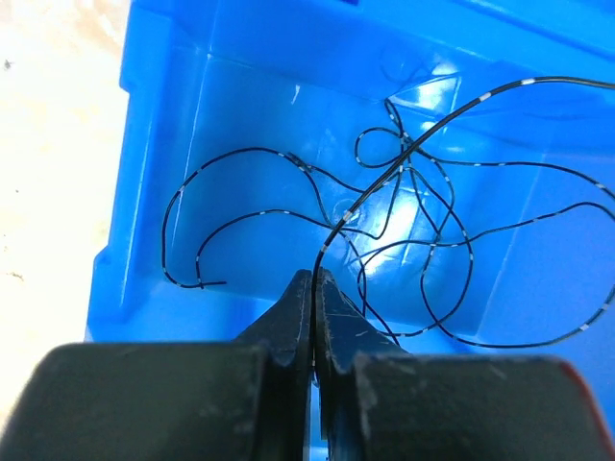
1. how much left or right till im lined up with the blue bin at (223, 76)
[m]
Roughly 0.047 metres to the left.
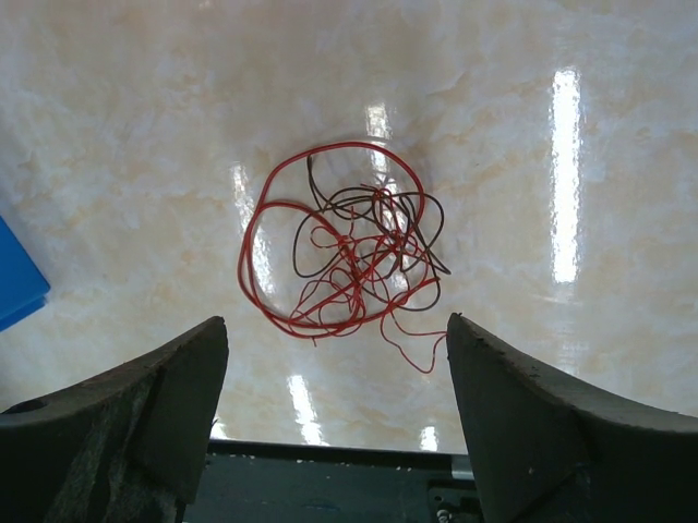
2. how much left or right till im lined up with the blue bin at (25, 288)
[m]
Roughly 0.297 metres to the left.
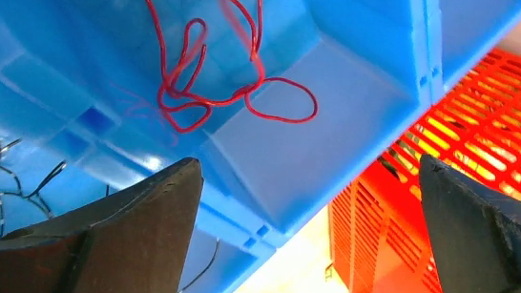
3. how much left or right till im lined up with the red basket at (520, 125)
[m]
Roughly 0.214 metres to the right.
